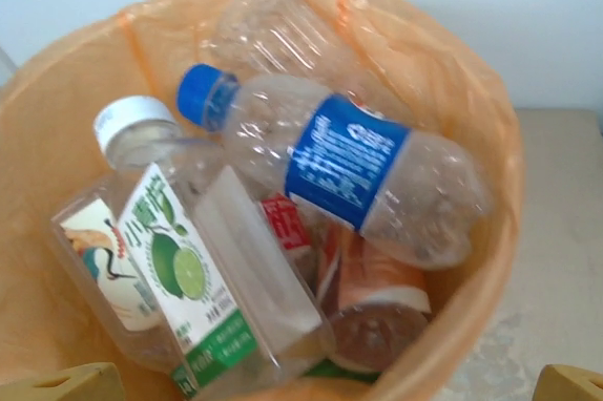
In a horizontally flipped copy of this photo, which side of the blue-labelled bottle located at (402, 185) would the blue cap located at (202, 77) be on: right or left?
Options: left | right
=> right
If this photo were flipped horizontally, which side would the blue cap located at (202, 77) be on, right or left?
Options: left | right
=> right
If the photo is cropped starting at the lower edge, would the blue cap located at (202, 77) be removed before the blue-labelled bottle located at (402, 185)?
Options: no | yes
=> no
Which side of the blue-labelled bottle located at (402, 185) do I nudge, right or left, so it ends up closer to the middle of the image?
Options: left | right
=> right
